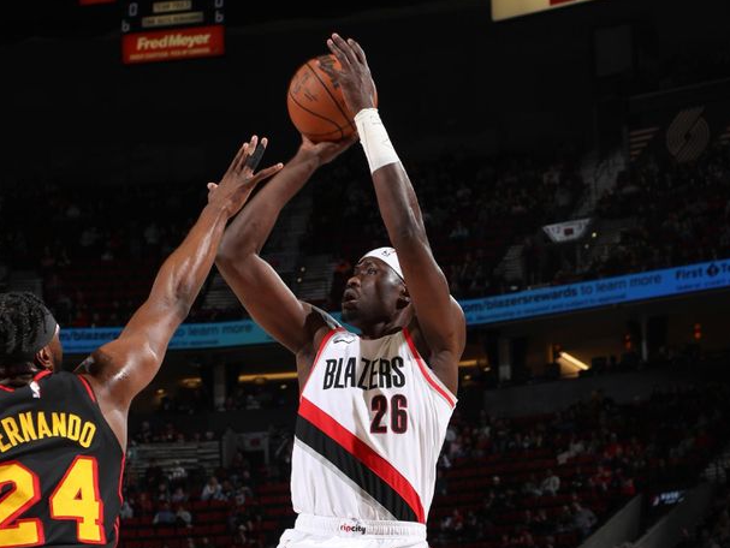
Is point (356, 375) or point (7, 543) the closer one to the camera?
point (7, 543)

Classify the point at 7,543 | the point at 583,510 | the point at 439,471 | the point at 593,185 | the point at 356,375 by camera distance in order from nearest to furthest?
the point at 7,543
the point at 356,375
the point at 583,510
the point at 439,471
the point at 593,185

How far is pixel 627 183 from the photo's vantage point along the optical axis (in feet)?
97.8

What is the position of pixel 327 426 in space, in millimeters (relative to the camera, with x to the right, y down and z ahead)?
(-148, 602, 5122)

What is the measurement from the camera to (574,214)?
99.2 feet

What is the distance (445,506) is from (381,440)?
65.5 feet

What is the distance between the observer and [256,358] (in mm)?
32667

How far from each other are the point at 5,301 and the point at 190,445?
25876 millimetres

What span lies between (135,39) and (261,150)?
2339 cm

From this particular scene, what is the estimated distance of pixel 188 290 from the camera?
4.32 metres

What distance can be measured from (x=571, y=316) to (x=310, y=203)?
878cm

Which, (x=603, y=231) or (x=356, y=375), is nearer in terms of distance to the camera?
(x=356, y=375)

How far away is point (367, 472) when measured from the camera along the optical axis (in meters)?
5.01

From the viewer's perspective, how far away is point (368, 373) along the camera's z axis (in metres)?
5.16

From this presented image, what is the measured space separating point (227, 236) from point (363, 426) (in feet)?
3.53

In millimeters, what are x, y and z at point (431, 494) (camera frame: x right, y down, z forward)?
(262, 876, 5152)

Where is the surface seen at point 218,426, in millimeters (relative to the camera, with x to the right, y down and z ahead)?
(-3389, 3514, 29872)

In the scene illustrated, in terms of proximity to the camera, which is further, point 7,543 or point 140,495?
point 140,495

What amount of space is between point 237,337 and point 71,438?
26392 mm

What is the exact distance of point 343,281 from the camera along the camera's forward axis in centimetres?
3020

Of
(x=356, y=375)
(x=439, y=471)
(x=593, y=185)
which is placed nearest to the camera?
(x=356, y=375)

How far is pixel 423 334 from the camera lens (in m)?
5.23

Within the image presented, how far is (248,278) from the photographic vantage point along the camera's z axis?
5461 mm
